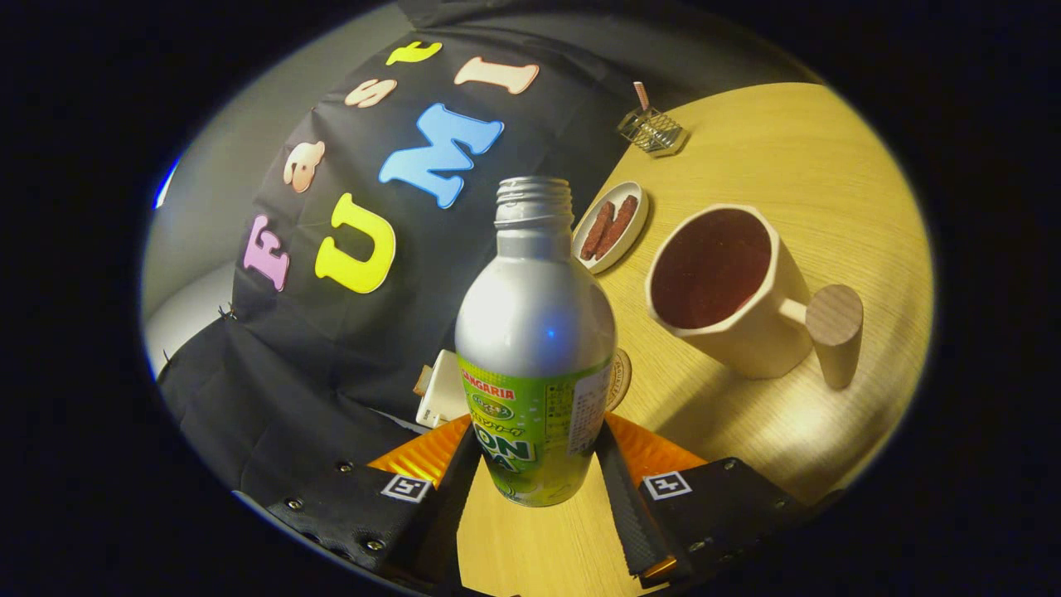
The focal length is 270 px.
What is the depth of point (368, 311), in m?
0.722
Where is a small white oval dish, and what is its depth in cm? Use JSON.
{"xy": [612, 226], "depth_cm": 43.2}
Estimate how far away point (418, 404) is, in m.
0.842
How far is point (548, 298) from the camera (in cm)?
8.3
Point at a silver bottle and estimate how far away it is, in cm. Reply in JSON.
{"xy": [535, 332], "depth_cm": 8.0}
